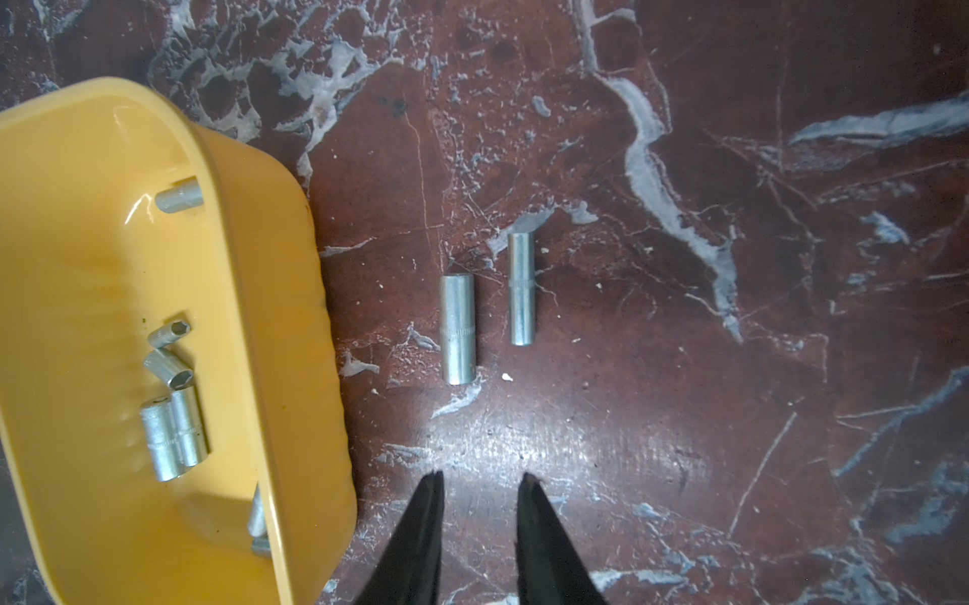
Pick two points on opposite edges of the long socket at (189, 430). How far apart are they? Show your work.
Actual size ≈ 4.7 cm
Endpoints: (181, 389), (196, 464)
Size in pixels = √((196 - 181)² + (464 - 389)²) = 76 px
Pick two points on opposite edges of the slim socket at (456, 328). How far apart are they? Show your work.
Actual size ≈ 4.8 cm
Endpoints: (456, 275), (458, 384)
Size in pixels = √((458 - 456)² + (384 - 275)²) = 109 px
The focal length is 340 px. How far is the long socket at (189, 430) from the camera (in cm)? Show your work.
Distance from the camera = focal length · actual size / size in pixels = 340 · 4.7 / 76 = 21.0 cm
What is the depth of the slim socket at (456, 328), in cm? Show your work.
Distance from the camera = focal length · actual size / size in pixels = 340 · 4.8 / 109 = 15.0 cm
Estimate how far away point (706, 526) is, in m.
0.156
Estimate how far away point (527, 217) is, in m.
0.157
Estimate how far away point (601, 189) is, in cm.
14.7
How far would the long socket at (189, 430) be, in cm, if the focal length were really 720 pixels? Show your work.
Distance from the camera = focal length · actual size / size in pixels = 720 · 4.7 / 76 = 44.5 cm
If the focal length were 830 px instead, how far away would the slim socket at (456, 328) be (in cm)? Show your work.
Distance from the camera = focal length · actual size / size in pixels = 830 · 4.8 / 109 = 36.6 cm
